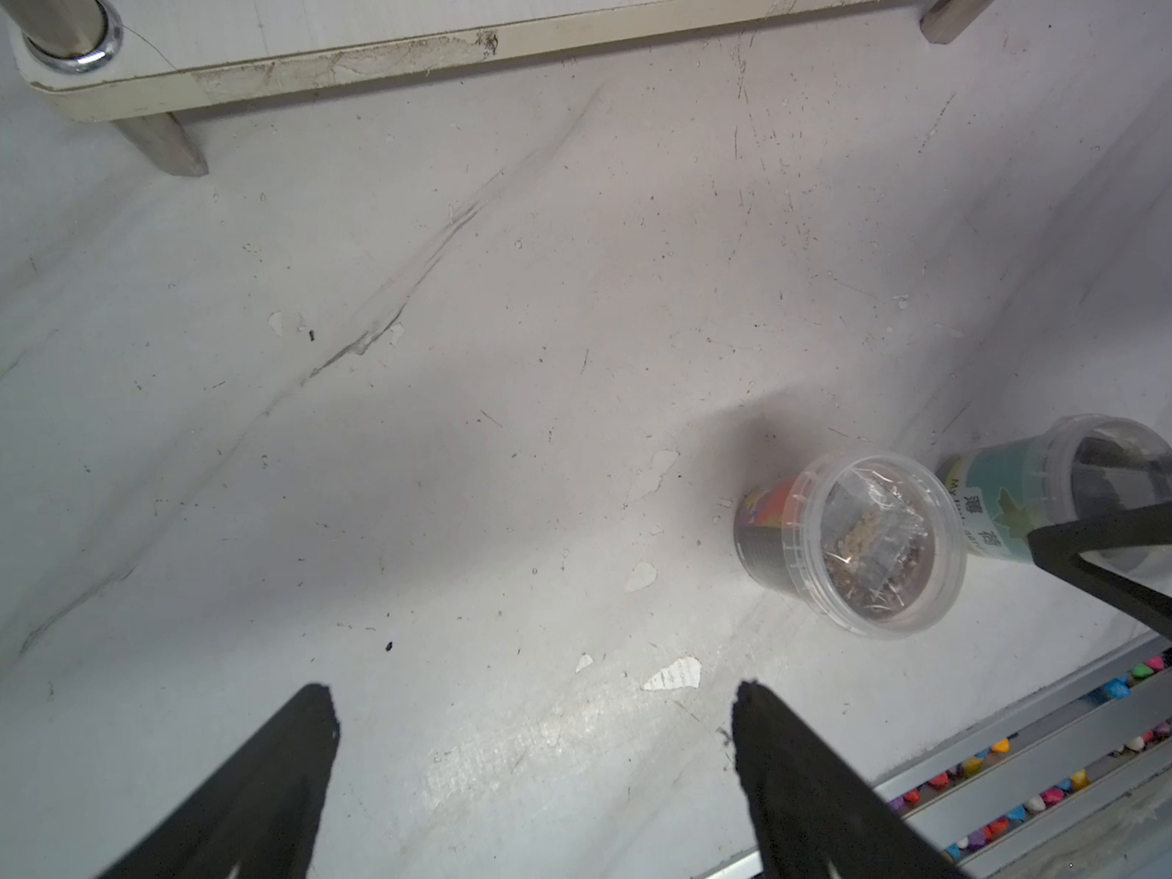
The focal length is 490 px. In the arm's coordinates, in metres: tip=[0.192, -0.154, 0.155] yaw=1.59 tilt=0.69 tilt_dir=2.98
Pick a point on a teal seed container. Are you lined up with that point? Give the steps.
Teal seed container: at (1022, 495)
Going straight down, the gripper lands at: (497, 613)
Error right in the image ≈ 0.235 m
Error up in the image ≈ 0.049 m
Image right, in the arm's axes = (cos(yaw), sin(yaw)) = (cos(1.59), sin(1.59)) = (-0.019, 1.000)
Image up, in the arm's axes = (-sin(yaw), cos(yaw)) = (-1.000, -0.019)
Move = error right · image right + error up · image up = 0.235 · (-0.019, 1.000) + 0.049 · (-1.000, -0.019) = (-0.053, 0.234) m
Goal = tip + move = (0.192, -0.154) + (-0.053, 0.234) = (0.139, 0.080) m
Length of the move = √((-0.053)² + 0.234²) = 0.240 m
Lined up (within 0.02 m)? 0.240 ≥ 0.02, so no
